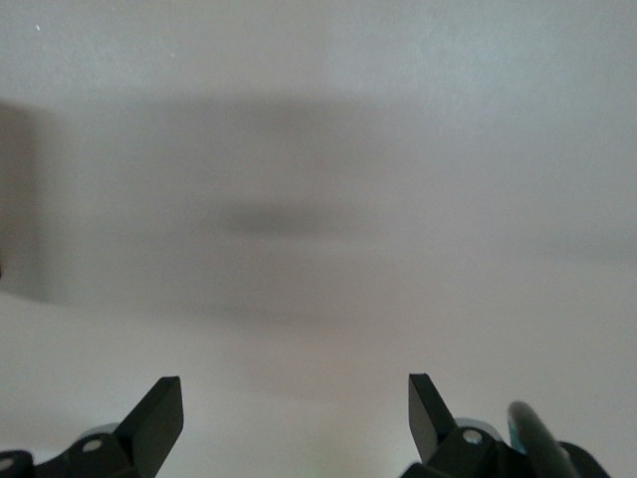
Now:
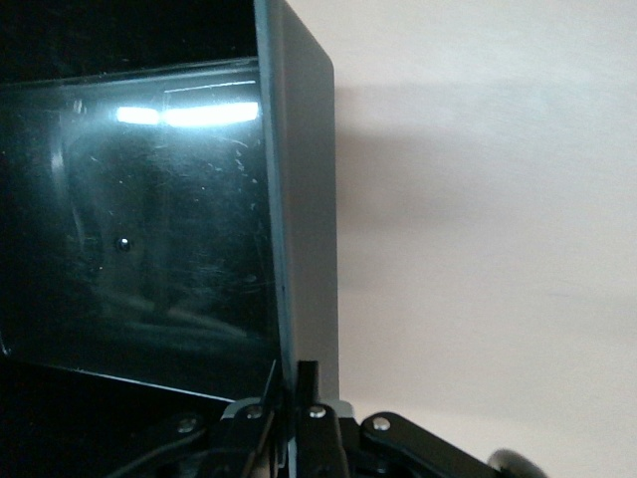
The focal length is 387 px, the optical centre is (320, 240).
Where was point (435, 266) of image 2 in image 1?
[462, 242]
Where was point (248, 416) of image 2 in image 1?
on the gripper
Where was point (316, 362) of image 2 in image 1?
on the gripper
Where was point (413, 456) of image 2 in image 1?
on the gripper
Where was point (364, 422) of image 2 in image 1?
on the gripper
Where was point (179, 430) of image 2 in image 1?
on the gripper
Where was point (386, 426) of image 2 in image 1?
on the gripper
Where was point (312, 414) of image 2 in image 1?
on the gripper
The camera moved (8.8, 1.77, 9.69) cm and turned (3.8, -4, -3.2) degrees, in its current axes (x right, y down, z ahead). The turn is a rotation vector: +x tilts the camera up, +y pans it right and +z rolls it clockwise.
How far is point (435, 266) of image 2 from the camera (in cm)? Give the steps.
Same point in image 1: (462, 242)
Lens distortion: small
With the camera's turn undone = (462, 242) rotated by (-3.8, 4, 3.2) degrees = (493, 277)
Shift in x = 493 - 435 = 58 px
Pixels from centre = 493 - 320 = 173 px
Depth = (focal length * move right - pixels from centre * move ahead) / shift = (387 * 8.8 - 173 * 9.69) / 58 = (3405.6 - 1676.37) / 58 = 1729.23 / 58 = 29.8 cm
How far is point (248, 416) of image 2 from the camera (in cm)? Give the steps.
Same point in image 1: it moves with the camera, so can't triangulate
Depth by eye ~ 11.5 cm
